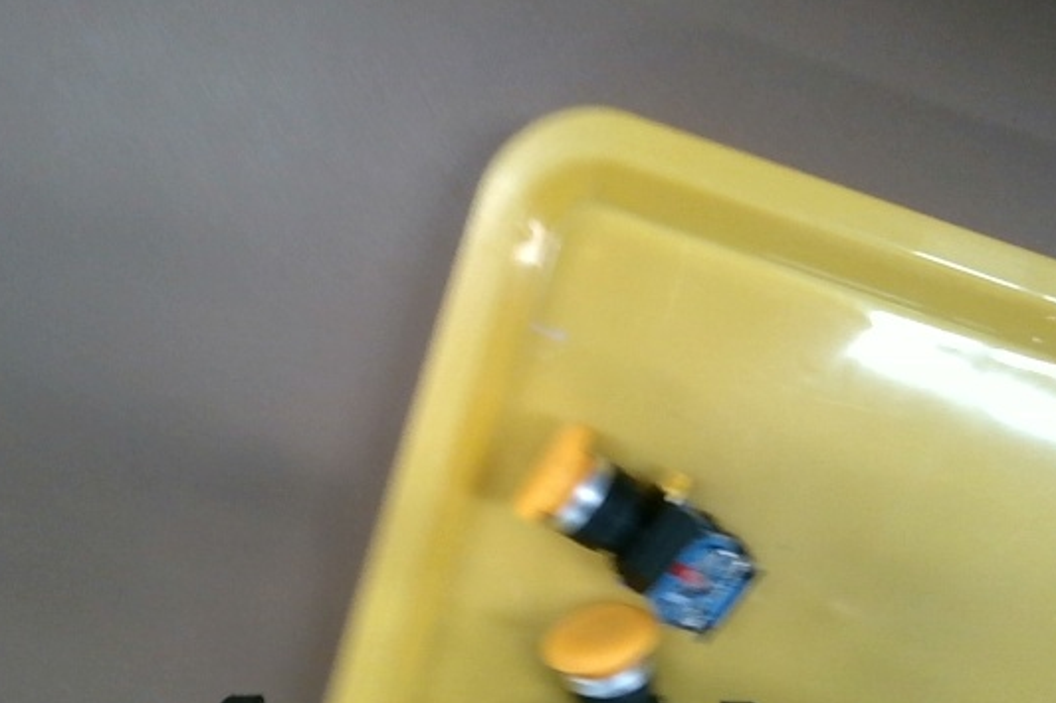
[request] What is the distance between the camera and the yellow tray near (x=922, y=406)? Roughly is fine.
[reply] Roughly 0.27 metres from the viewpoint.
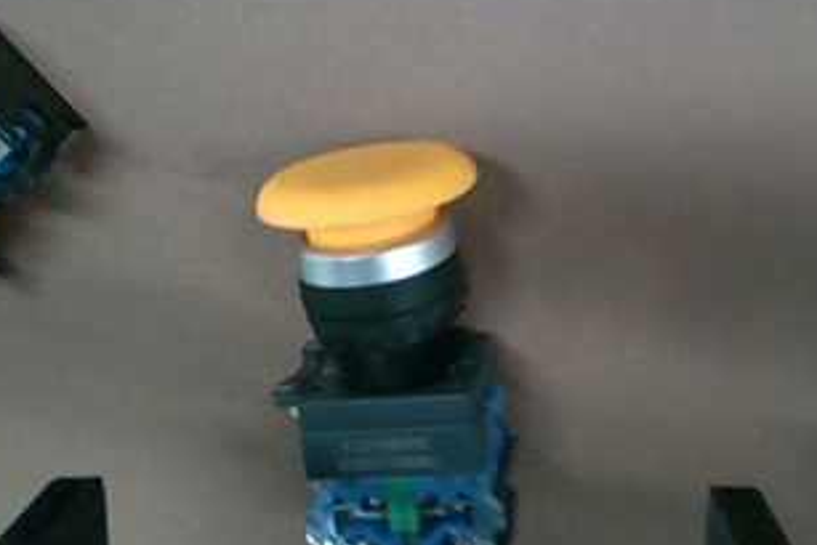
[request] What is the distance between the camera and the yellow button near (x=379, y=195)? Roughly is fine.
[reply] Roughly 0.17 metres from the viewpoint.
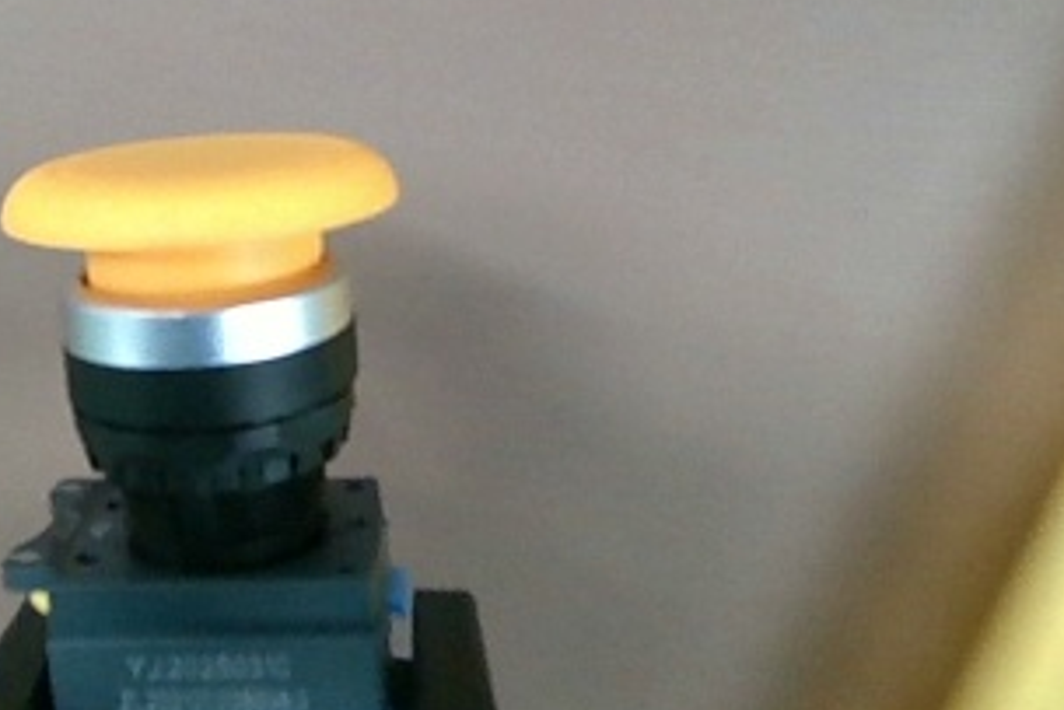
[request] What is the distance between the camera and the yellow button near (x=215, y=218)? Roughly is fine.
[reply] Roughly 0.13 metres from the viewpoint.
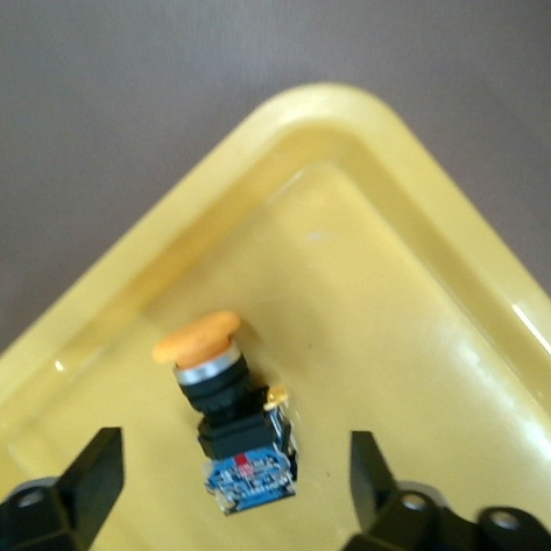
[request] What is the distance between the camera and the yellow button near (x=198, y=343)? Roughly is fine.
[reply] Roughly 0.19 metres from the viewpoint.
